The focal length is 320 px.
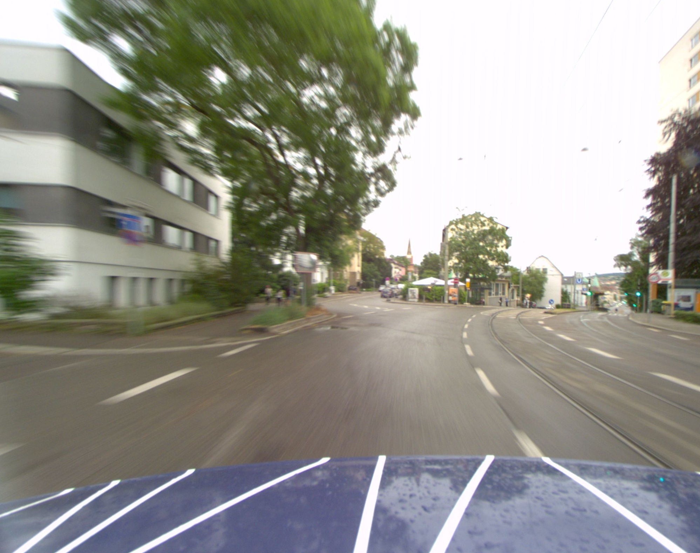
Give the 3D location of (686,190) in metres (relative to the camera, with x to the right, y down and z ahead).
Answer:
(29.03, -7.40, 24.99)

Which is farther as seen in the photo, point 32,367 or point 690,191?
point 690,191

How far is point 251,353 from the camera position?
27.1 ft

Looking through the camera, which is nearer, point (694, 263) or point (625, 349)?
point (625, 349)

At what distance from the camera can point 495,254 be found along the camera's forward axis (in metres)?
44.0

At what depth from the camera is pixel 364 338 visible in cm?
1056

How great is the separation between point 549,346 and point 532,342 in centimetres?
65

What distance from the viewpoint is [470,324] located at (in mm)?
13803

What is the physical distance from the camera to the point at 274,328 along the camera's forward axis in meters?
11.6

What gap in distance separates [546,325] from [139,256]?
1967cm

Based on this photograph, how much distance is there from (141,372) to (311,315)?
30.3 ft

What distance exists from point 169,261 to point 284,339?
38.1ft

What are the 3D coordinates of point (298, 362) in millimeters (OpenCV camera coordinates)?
(-1102, 1921, 7111)

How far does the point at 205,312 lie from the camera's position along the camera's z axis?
14133mm

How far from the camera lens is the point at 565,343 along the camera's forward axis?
9.57 metres

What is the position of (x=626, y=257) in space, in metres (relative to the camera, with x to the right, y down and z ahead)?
(63.28, -4.39, 66.74)

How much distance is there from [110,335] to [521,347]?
11417mm

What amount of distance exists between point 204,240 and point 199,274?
96.9 inches

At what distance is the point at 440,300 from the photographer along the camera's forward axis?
3544 cm

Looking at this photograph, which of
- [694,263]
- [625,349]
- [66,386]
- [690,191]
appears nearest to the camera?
[66,386]

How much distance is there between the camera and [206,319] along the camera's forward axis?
14035 mm

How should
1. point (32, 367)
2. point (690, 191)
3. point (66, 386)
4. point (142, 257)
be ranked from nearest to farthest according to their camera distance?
point (66, 386), point (32, 367), point (142, 257), point (690, 191)

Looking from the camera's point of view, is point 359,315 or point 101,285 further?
point 359,315
